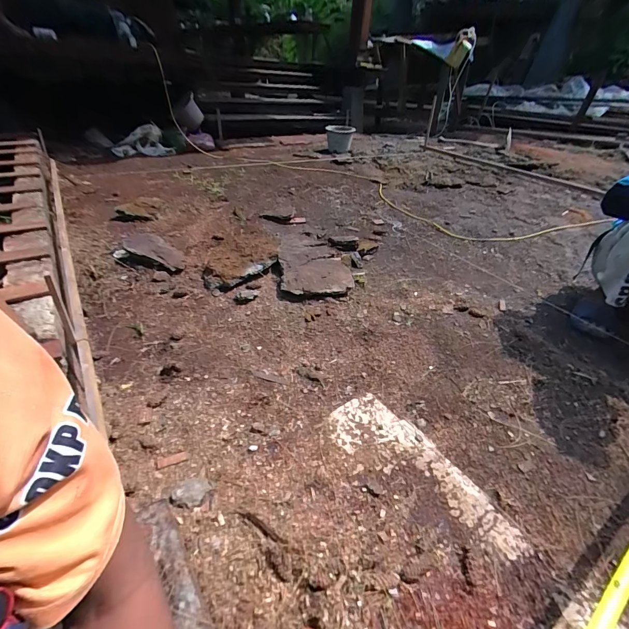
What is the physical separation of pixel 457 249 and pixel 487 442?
3.427 feet

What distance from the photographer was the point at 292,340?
109.2 centimetres

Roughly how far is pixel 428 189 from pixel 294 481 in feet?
6.949

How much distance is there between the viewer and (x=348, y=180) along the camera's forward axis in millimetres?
2391

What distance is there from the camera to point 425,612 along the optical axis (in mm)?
570

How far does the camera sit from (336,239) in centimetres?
165.1

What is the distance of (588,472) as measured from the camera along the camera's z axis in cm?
77.7

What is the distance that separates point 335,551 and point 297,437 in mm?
263

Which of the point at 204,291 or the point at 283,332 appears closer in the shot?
the point at 283,332

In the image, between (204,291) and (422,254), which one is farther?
(422,254)

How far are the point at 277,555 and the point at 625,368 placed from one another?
1125mm

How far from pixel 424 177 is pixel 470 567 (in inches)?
99.35

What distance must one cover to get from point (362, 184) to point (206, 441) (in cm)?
202.8

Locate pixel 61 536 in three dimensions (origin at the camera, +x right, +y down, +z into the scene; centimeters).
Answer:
(-15.5, 13.6, 21.0)

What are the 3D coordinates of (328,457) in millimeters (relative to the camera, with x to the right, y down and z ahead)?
(33, 333, 797)

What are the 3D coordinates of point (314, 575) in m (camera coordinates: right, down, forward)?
(0.000, 0.453, 0.592)

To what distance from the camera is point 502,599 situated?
1.940ft

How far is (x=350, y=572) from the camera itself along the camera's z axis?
602mm

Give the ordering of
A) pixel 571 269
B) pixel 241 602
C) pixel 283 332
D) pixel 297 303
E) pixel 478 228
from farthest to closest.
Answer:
pixel 478 228 > pixel 571 269 > pixel 297 303 > pixel 283 332 > pixel 241 602

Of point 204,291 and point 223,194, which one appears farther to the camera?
point 223,194

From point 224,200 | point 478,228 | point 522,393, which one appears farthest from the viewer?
point 224,200

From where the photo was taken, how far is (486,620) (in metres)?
0.565

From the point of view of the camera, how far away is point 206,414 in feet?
2.849
